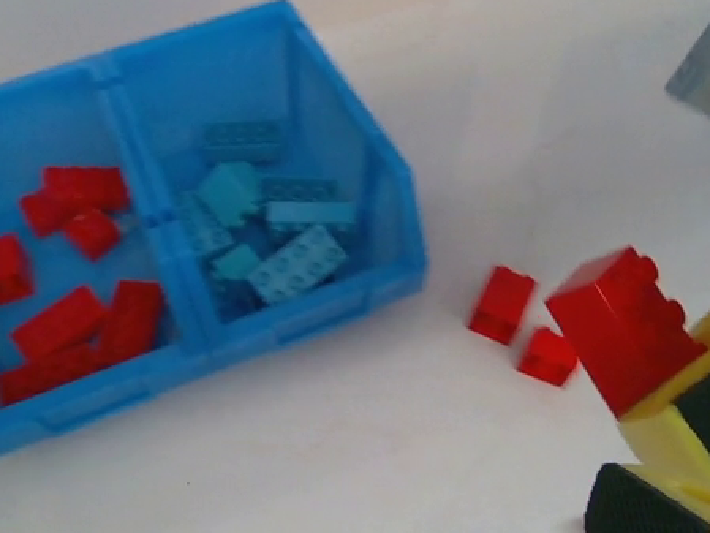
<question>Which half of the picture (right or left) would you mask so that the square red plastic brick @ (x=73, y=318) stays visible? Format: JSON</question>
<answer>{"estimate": "right"}</answer>
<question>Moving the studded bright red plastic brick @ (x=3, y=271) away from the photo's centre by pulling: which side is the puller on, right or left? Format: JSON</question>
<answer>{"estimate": "left"}</answer>
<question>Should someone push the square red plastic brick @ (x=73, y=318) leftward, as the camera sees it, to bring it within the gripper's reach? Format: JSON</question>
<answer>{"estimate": "no"}</answer>
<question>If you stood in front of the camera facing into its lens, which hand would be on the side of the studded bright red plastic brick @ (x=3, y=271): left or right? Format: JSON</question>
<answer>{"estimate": "right"}</answer>
